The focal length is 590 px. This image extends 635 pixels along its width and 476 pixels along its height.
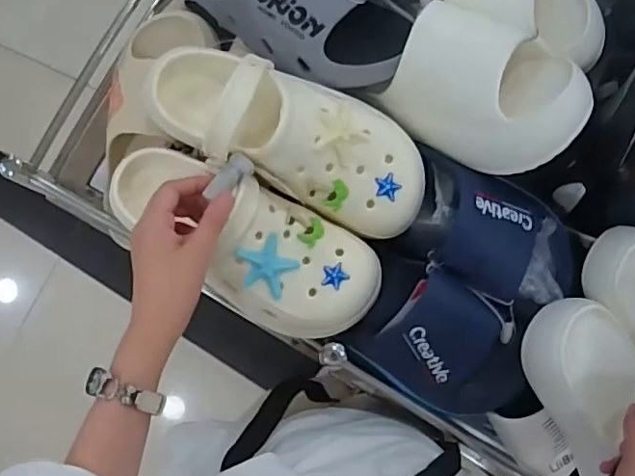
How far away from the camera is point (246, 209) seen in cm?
45.6

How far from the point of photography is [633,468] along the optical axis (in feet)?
1.223

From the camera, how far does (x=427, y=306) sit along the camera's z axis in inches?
18.79

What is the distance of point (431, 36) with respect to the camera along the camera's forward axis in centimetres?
46.7

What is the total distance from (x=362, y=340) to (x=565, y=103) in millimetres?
272

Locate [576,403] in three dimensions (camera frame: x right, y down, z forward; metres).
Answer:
(0.219, 0.123, 0.441)

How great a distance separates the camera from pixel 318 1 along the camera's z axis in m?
0.494

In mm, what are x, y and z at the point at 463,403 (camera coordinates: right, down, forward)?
(139, 146, 521)

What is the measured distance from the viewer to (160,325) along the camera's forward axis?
395mm

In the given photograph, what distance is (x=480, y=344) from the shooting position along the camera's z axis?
0.495 m

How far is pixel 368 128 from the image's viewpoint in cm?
48.0

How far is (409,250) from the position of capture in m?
0.527

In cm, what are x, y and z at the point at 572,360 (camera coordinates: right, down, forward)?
(20.9, 8.7, 43.9)
